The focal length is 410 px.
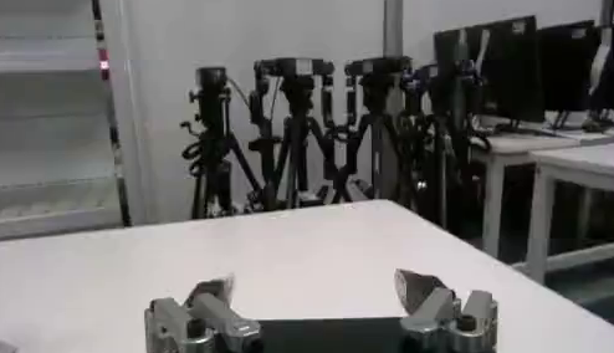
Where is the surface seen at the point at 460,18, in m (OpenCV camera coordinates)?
(0.707, -0.727, 1.920)

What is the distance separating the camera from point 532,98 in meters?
1.398

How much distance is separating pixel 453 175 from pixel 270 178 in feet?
2.033

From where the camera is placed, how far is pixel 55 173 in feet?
4.211

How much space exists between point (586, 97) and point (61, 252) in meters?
1.740

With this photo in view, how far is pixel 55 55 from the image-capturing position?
94.8cm

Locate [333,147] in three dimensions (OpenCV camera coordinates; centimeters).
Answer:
(9.1, -9.8, 140.7)

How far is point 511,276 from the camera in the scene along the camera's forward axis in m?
0.433

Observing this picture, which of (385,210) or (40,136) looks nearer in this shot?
(385,210)

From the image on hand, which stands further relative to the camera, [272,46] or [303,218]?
[272,46]

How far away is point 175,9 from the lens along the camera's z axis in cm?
152.2

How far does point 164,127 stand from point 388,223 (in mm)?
1161

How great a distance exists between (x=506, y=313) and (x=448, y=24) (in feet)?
5.938

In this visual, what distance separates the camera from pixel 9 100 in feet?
3.989

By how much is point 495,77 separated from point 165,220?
1.361 meters

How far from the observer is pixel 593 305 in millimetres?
1481

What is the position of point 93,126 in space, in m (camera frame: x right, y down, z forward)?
(-0.670, -0.157, 1.297)

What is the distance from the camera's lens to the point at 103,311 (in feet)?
1.319

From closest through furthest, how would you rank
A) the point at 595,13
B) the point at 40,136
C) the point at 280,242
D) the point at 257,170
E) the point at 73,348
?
the point at 73,348 → the point at 280,242 → the point at 40,136 → the point at 257,170 → the point at 595,13

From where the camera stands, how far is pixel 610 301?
4.948 feet

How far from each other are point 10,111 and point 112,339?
1.170 m

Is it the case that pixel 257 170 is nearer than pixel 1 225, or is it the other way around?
pixel 1 225

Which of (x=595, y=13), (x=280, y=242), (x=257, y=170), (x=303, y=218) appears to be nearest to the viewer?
(x=280, y=242)
